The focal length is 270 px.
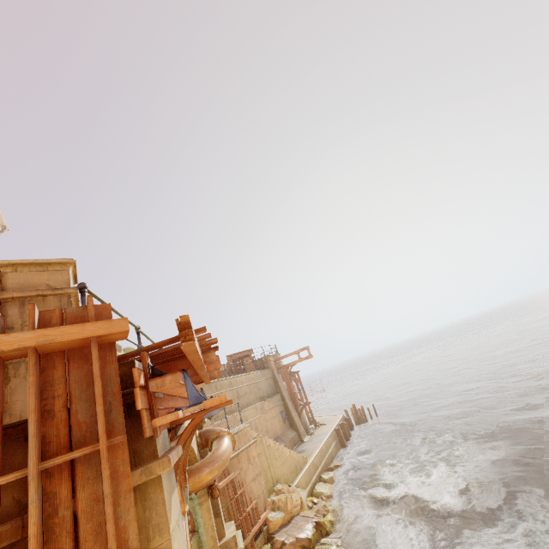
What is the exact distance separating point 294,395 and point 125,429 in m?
22.8

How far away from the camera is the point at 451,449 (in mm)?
16922

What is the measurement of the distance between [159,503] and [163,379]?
1.04m

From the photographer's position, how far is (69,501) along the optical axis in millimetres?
2090

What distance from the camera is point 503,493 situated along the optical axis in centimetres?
1109

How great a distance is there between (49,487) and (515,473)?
1743cm

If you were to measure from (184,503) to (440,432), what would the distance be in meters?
22.8

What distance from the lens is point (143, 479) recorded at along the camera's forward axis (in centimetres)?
236

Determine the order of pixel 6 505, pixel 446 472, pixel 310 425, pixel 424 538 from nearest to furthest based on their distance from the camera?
1. pixel 6 505
2. pixel 424 538
3. pixel 446 472
4. pixel 310 425

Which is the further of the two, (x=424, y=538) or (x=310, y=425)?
(x=310, y=425)

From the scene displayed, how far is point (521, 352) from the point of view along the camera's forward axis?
124 ft

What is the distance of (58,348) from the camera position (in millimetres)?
2428

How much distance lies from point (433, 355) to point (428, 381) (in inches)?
1624

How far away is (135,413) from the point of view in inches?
104

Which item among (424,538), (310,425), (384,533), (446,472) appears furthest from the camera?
(310,425)

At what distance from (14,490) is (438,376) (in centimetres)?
5138

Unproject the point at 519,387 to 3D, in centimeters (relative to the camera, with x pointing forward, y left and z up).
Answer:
(2395, -2137, -984)

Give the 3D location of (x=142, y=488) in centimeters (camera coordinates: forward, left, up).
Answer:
(241, 116, -188)

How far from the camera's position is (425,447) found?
61.3 feet

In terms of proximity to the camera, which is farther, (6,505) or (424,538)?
(424,538)

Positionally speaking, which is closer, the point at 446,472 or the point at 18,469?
the point at 18,469

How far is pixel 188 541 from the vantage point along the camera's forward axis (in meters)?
3.80

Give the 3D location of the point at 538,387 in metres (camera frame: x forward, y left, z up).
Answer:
(22.28, -21.41, -9.16)
